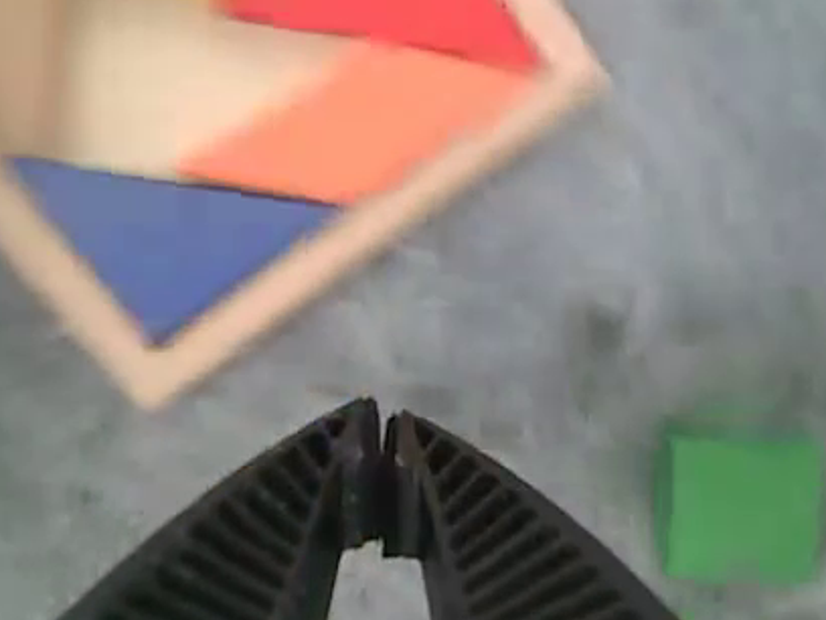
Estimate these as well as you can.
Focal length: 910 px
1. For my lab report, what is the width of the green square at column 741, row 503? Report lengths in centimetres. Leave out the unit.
4
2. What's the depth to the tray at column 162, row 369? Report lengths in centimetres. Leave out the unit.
20
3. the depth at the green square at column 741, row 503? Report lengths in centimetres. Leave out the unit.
21
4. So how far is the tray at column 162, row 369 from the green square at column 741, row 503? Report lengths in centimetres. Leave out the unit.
14
